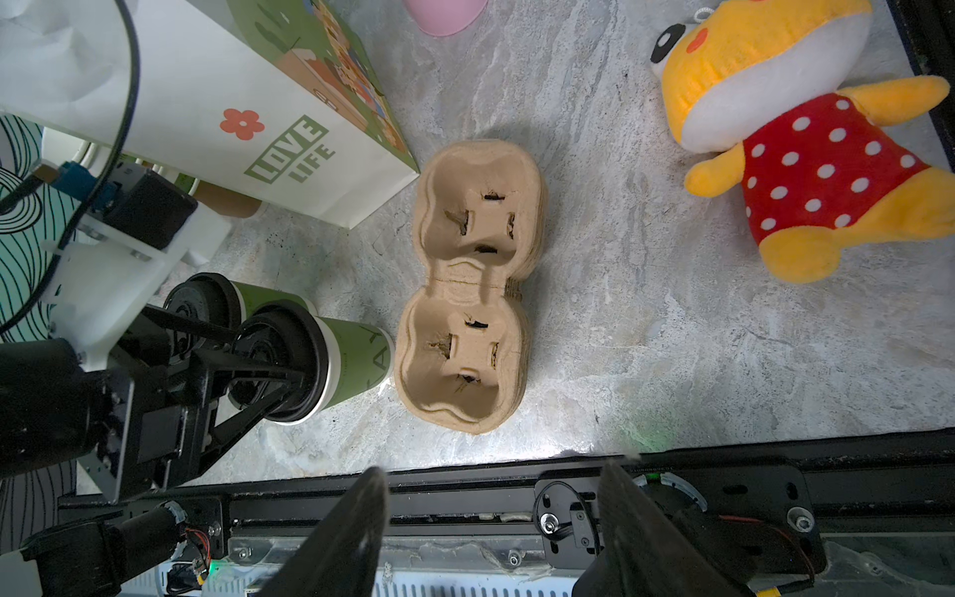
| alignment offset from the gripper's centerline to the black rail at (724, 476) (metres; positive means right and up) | 0.182, -0.146 |
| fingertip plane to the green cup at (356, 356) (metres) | 0.185 |
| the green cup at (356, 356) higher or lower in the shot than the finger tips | higher |
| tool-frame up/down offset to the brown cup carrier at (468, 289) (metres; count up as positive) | -0.028 |
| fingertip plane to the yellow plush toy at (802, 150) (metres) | 0.165 |
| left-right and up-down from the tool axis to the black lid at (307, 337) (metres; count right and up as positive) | -0.142, -0.060 |
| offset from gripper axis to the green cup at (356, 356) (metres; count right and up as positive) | -0.117, -0.096 |
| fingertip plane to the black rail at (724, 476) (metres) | 0.108 |
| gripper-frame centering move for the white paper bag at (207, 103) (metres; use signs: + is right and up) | -0.181, 0.093 |
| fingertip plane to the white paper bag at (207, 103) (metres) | 0.187 |
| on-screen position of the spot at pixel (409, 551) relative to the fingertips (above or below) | below |
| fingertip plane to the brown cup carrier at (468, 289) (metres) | 0.174 |
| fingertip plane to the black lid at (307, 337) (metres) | 0.161 |
